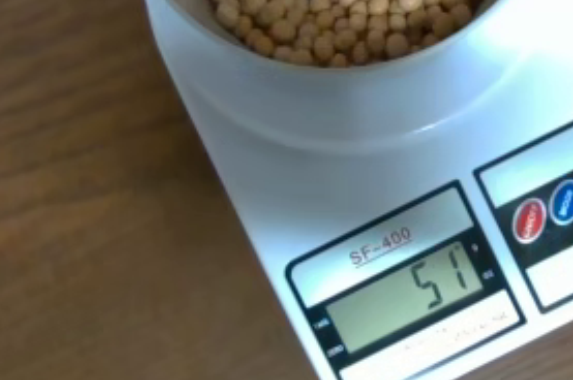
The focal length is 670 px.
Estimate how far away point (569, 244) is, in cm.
23.3
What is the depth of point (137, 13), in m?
0.261
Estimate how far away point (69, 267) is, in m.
0.253
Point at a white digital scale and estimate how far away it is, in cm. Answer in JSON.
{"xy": [454, 234], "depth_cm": 23.1}
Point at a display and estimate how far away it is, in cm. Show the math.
Pixel: (435, 281)
Edges: (337, 331), (470, 264)
Apparent size = √((470 - 337)² + (331 - 264)²) = 149 px
Actual size ≈ 5.1 cm
Depth = focal length × actual size / apparent size = 670 × 5.1 / 149 = 22.9 cm
